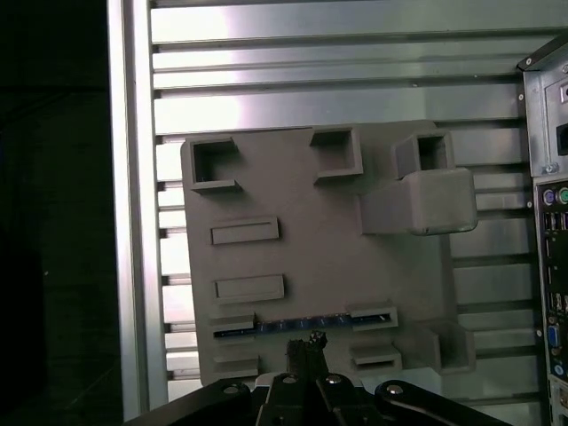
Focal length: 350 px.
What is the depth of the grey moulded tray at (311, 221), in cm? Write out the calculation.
Real size ≈ 21.4 cm
Opposite edges: (191, 261), (448, 246)
Size in pixels = √((448 − 191)² + (261 − 246)²) = 257 px
Depth = focal length × real size ÷ size in pixels = 350 × 21.4 ÷ 257 = 29.1 cm
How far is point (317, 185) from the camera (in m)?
0.290
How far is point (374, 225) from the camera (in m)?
0.243
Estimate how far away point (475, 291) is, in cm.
29.9
